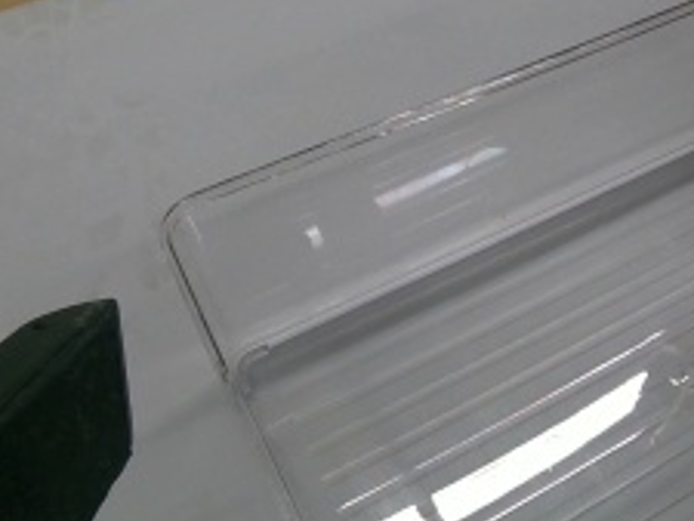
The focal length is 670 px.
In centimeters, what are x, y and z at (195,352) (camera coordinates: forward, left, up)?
(21.7, 4.9, -3.0)

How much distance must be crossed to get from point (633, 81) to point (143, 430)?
0.239m

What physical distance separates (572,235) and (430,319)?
0.063m

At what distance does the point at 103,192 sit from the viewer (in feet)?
0.844

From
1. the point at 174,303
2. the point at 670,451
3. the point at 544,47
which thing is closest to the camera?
the point at 670,451

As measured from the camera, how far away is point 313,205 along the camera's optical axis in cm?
25.1

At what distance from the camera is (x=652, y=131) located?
26.8 centimetres

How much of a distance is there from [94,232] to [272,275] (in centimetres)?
7.0

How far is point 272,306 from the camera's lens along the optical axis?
0.743 feet

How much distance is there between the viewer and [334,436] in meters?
0.200

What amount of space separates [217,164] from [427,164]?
8.2 centimetres

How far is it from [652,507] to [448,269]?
0.317 ft

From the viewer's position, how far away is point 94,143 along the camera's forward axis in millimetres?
272

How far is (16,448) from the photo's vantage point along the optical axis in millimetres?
67

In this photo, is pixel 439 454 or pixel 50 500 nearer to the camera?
pixel 50 500

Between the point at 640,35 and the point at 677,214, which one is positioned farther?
the point at 640,35

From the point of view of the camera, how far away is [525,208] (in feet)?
0.810

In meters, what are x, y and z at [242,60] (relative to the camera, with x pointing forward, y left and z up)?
(0.299, 0.046, 0.088)

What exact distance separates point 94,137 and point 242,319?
0.361ft

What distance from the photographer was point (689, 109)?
0.274 meters

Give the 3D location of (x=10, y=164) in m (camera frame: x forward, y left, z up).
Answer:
(0.267, 0.133, 0.038)

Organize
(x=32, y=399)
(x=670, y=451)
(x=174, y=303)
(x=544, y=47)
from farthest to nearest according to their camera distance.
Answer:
(x=544, y=47) → (x=174, y=303) → (x=670, y=451) → (x=32, y=399)
